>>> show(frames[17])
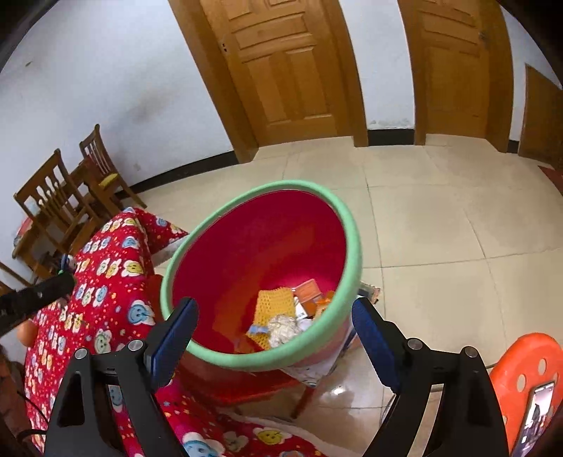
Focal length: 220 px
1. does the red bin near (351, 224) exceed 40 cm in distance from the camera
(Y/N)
N
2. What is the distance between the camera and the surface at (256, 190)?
roughly 31.4 cm
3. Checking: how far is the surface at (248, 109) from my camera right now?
roughly 148.1 cm
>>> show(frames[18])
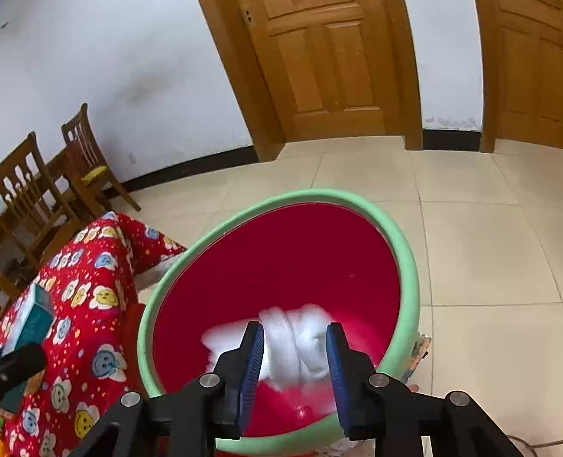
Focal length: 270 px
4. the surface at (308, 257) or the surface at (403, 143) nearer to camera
the surface at (308, 257)
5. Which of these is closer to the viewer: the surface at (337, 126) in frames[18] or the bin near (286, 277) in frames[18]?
the bin near (286, 277) in frames[18]
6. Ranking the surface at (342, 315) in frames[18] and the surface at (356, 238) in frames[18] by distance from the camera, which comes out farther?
the surface at (342, 315) in frames[18]
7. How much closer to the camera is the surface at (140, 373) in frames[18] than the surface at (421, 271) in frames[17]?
50.3 cm
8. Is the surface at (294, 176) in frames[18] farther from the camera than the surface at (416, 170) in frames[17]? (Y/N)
Y
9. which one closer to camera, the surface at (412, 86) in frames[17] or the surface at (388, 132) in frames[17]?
the surface at (412, 86) in frames[17]
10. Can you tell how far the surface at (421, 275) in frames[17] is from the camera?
roughly 66.9 cm
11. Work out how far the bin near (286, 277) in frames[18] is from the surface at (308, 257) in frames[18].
roughly 4.3 cm
